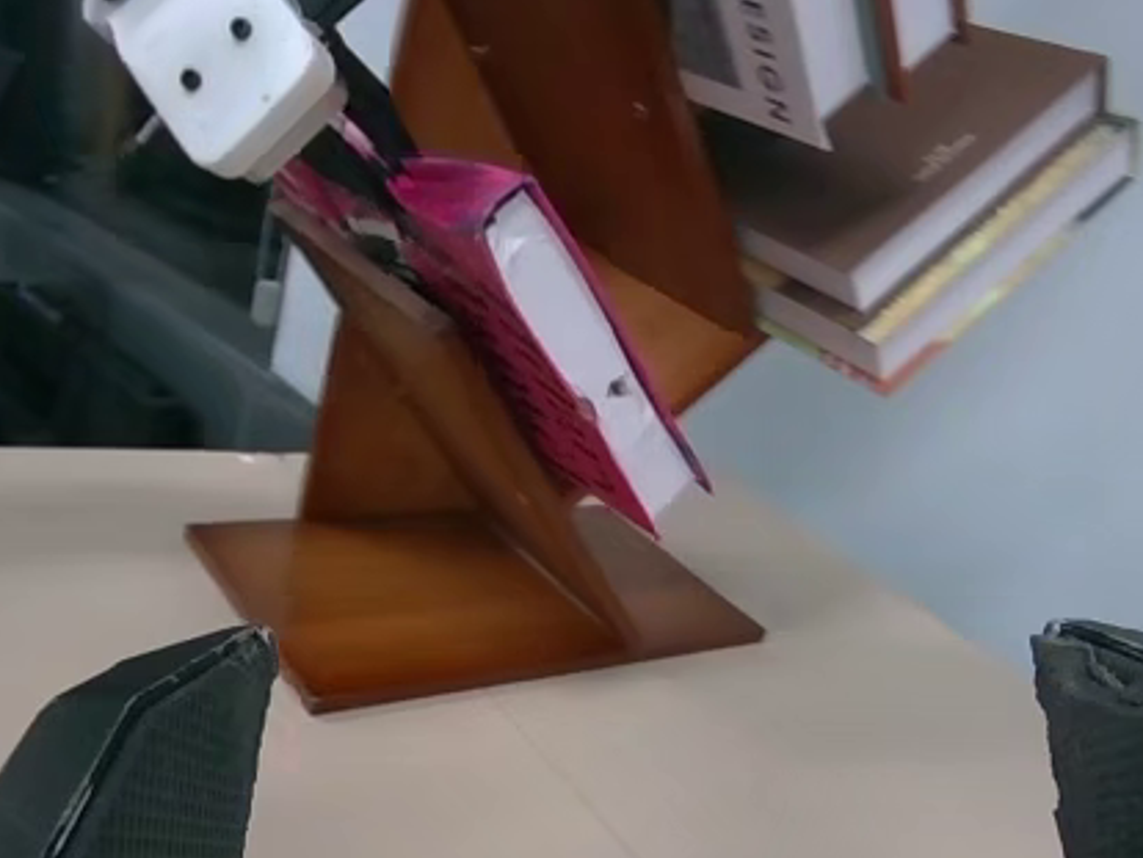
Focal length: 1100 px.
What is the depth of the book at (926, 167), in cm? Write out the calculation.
Actual size ≈ 15.9 cm
Edges: (737, 234), (1102, 107)
Size in pixels = √((1102 − 737)² + (234 − 107)²) = 386 px
Depth = focal length × actual size / size in pixels = 1100 × 15.9 / 386 = 45.3 cm
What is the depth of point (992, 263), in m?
0.46
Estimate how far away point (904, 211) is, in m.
0.44
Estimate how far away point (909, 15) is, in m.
0.38
